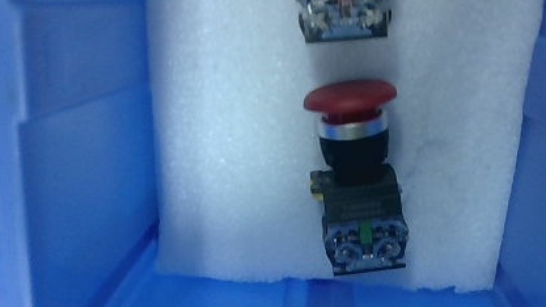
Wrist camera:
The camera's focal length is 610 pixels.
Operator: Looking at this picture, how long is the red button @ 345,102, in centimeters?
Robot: 3.4
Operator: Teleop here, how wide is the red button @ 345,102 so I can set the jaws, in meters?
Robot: 0.017
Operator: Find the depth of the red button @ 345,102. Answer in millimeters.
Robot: 242
